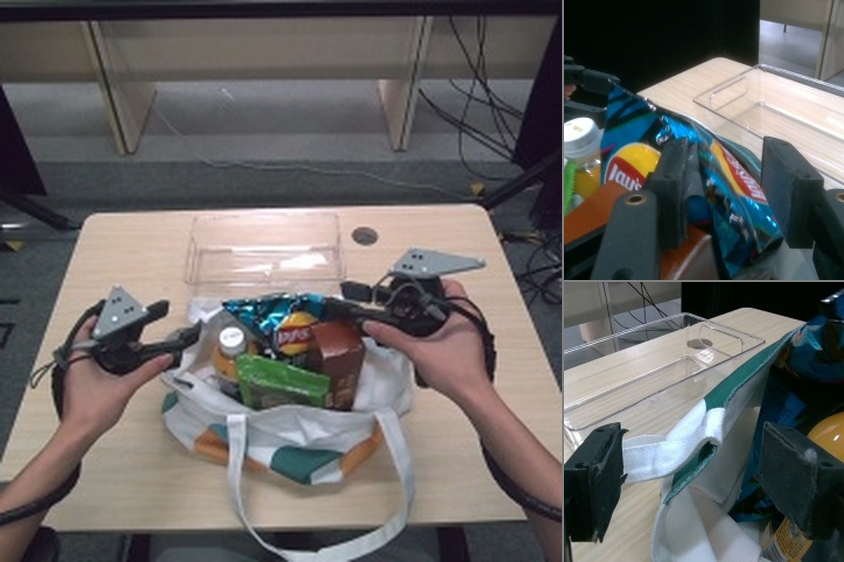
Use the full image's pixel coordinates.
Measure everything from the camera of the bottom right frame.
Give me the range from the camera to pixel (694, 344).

It's 49.7 cm away.

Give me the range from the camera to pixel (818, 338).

It's 13.2 cm away.

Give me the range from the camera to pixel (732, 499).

It's 21.7 cm away.

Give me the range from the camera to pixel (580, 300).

It's 134.5 cm away.

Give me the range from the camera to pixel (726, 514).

It's 20.5 cm away.

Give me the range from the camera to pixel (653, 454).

It's 12.0 cm away.

